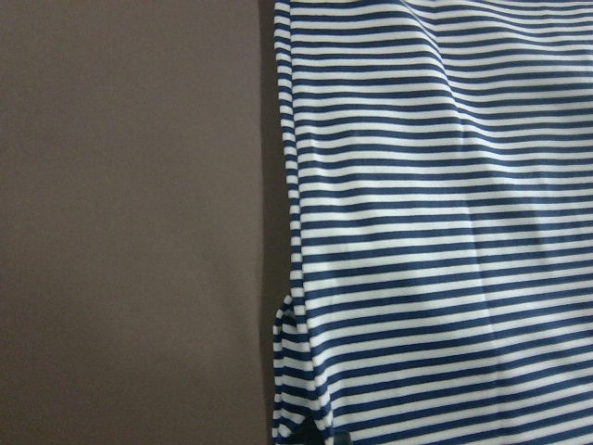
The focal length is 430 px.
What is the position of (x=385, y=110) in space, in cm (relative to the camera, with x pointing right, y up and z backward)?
(4.3, 5.5, -20.8)

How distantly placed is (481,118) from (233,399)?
181 mm

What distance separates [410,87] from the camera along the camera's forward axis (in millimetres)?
212

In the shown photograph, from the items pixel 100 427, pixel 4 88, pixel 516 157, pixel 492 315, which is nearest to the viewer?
pixel 100 427

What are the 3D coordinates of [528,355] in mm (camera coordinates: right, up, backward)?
(105, -59, -195)

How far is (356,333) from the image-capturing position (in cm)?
17.9

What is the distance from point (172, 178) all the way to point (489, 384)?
0.536ft

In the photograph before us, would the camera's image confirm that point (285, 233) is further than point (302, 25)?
No

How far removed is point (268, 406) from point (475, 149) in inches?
6.00

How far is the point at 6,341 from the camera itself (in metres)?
0.154

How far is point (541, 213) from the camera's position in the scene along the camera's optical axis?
0.213m

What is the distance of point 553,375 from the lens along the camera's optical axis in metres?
0.197

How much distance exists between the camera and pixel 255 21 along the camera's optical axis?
0.204 m

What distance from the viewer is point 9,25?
18.0cm

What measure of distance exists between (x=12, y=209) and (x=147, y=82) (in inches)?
2.95

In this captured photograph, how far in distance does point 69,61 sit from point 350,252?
0.144m

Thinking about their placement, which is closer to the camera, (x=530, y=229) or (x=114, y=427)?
(x=114, y=427)

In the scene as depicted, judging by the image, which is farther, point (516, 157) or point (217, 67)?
point (516, 157)

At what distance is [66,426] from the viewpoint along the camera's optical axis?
0.152 m

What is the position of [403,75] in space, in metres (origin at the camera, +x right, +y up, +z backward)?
(0.053, 0.074, -0.213)

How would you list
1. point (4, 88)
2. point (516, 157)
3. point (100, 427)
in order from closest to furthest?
point (100, 427)
point (4, 88)
point (516, 157)

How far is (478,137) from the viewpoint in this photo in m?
0.214

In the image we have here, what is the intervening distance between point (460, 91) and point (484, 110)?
1.6cm
